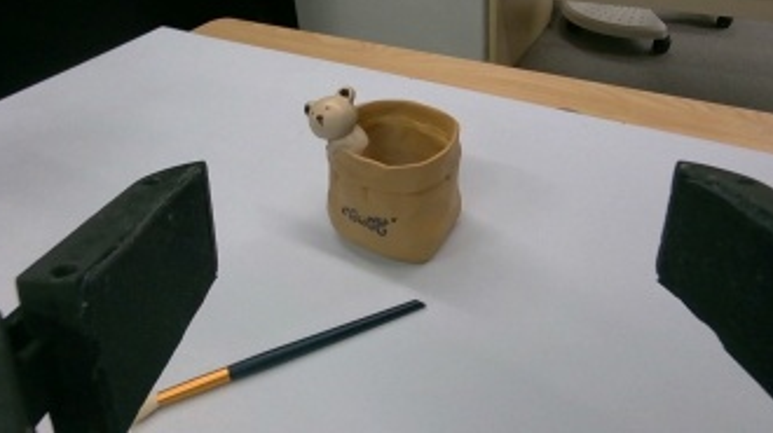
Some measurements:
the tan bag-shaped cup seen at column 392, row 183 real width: 7.4 centimeters.
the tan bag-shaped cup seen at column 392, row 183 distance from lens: 27.3 centimeters.
